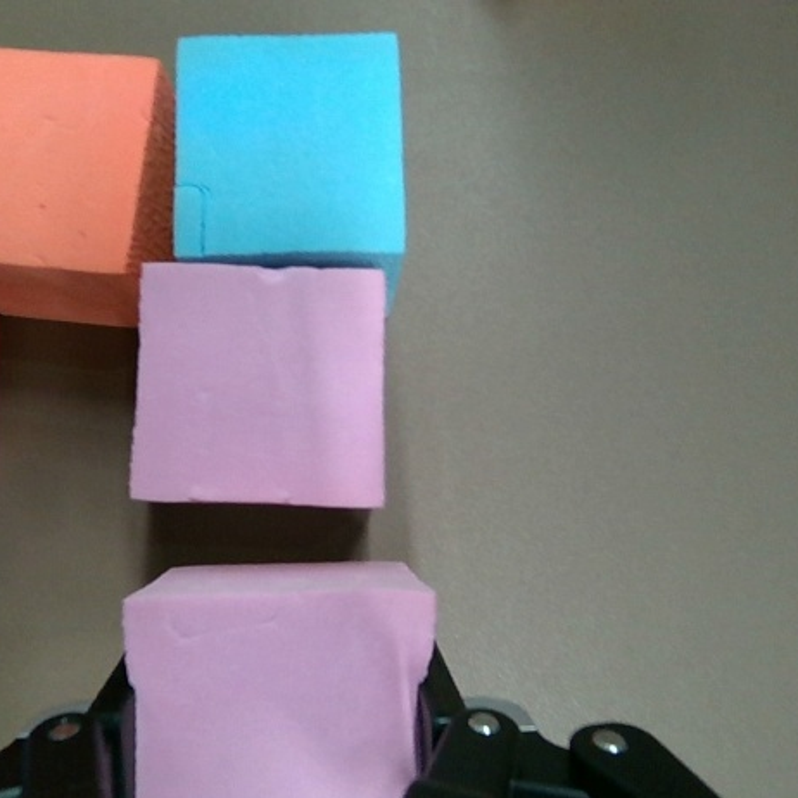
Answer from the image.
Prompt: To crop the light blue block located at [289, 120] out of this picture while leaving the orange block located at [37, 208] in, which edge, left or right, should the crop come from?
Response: right

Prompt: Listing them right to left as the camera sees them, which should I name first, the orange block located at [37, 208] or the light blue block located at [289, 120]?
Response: the light blue block

